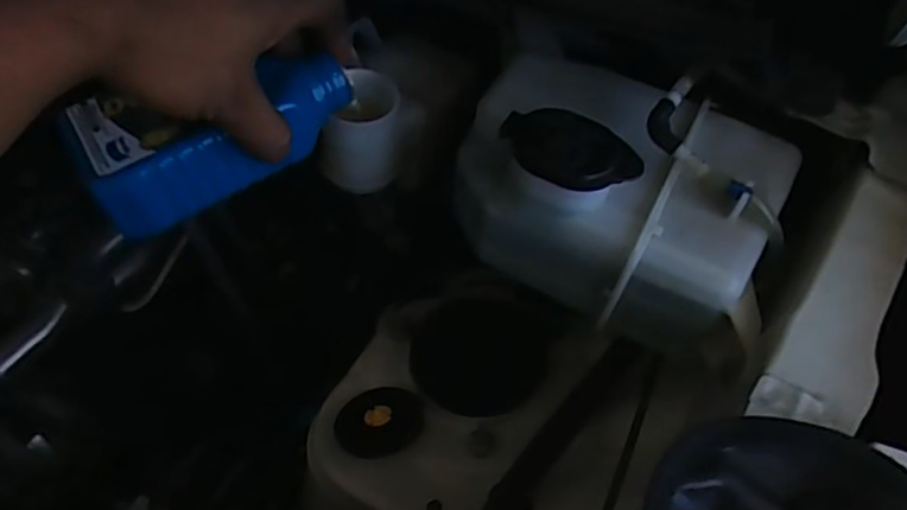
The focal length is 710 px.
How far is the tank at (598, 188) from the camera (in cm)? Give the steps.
Opposite edges: (459, 149), (761, 260)
Actual span: about 17.1 cm
Span in pixels = sqrt((761 - 459)^2 + (260 - 149)^2) = 322 px
Depth = focal length * actual span / span in pixels = 710 * 17.1 / 322 = 37.7 cm
